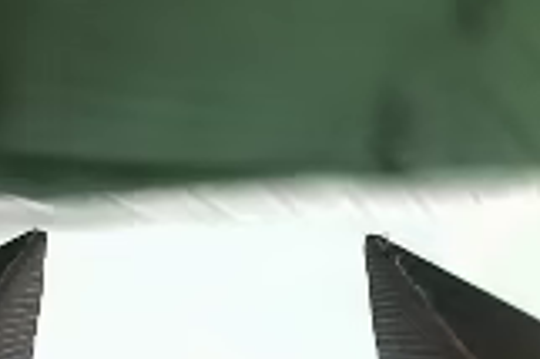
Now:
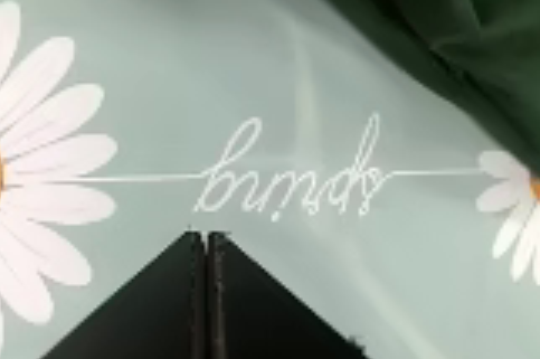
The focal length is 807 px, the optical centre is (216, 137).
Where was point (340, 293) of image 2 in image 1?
out of view
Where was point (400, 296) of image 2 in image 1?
out of view
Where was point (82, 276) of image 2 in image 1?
out of view
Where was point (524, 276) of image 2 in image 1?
out of view
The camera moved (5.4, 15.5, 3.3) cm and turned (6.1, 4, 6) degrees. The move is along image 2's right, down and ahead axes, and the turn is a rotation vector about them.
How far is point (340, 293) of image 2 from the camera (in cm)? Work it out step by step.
Same point in image 1: out of view, so can't triangulate
Depth by eye ≈ 34.8 cm
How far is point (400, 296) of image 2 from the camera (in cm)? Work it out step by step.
Same point in image 1: out of view, so can't triangulate
Depth by eye ≈ 36.9 cm
